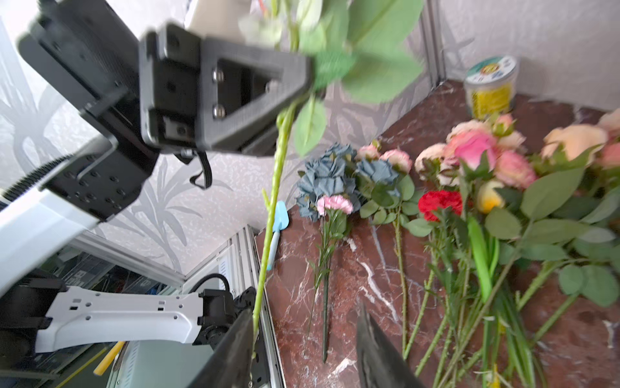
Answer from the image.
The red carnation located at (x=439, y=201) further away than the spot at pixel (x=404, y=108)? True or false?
False.
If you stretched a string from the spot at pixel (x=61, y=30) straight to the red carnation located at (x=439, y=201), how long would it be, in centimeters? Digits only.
44.7
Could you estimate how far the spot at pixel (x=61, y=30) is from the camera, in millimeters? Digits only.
152
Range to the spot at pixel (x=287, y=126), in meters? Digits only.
0.134
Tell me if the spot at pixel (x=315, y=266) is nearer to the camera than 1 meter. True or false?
True.
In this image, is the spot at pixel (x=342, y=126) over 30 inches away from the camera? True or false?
False.
